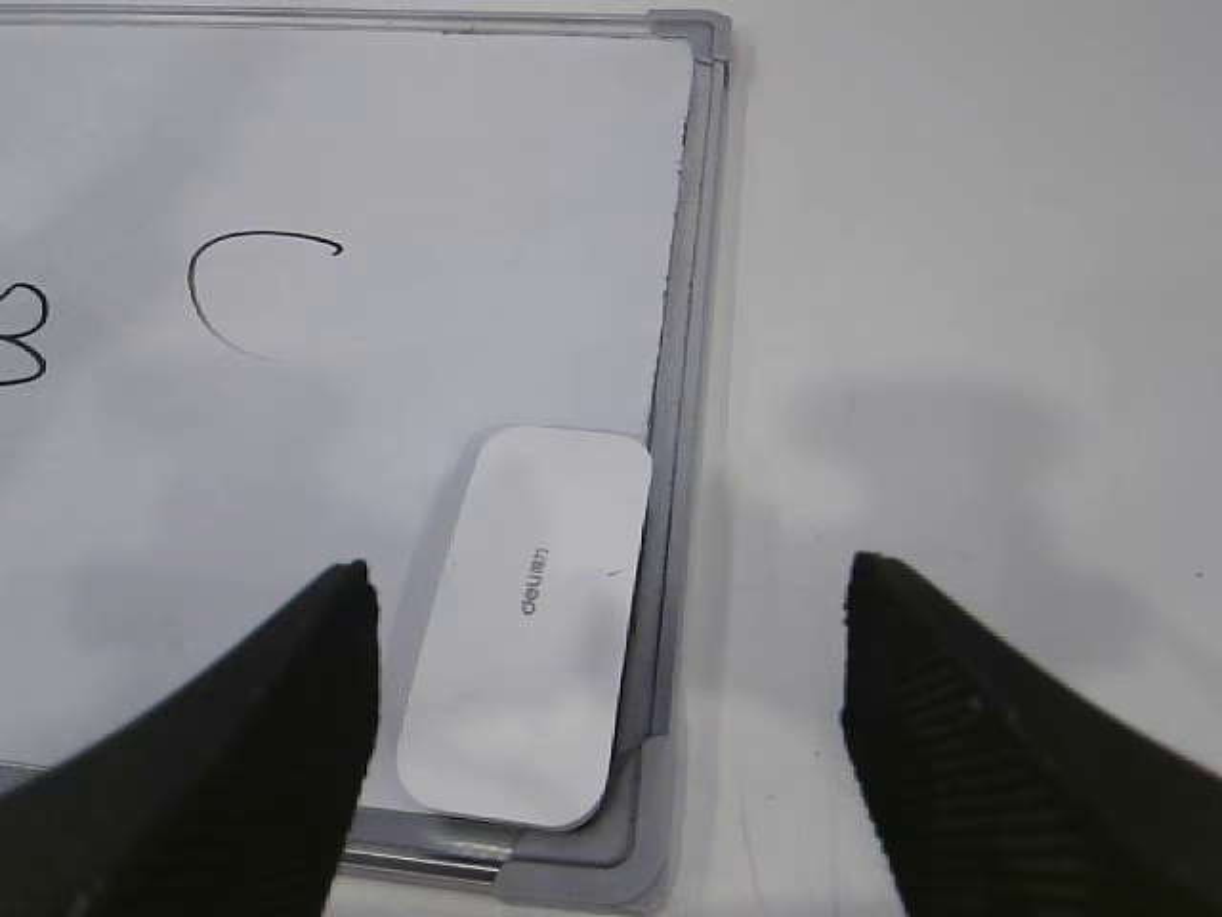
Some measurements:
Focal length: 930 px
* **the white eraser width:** 2.4 inches.
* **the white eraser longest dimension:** 5.2 inches.
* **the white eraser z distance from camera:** 11.3 inches.
